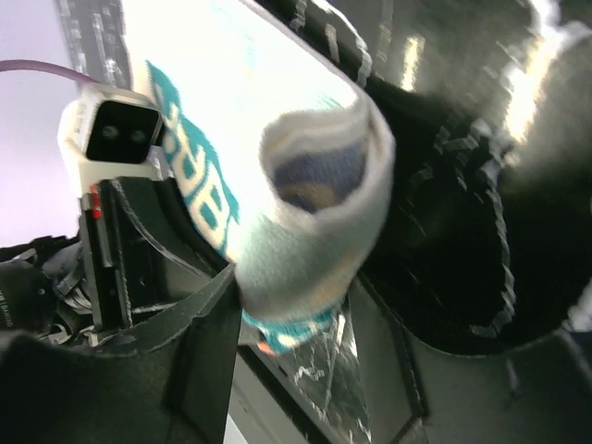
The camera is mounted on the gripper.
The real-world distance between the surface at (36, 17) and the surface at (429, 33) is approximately 642 mm.
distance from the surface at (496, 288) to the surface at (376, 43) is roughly 82 mm
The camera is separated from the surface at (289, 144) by 101 mm.
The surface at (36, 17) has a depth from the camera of 519 mm.
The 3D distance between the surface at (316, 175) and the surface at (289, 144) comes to 12 mm.
